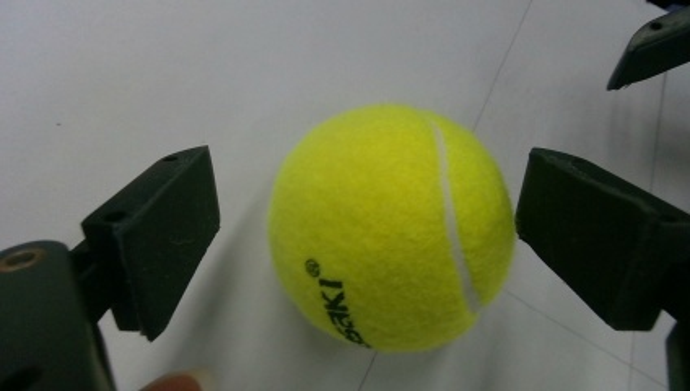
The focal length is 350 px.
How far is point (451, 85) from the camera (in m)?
0.18
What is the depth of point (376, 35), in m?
0.18
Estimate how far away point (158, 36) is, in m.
0.15
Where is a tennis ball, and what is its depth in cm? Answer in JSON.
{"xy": [391, 232], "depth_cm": 6.9}
